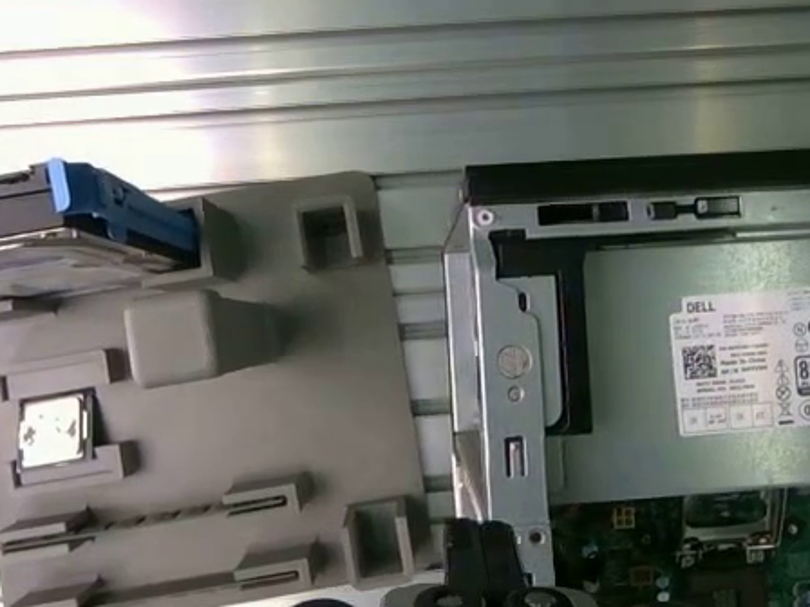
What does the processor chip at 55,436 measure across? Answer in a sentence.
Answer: My estimate is 0.034 metres.
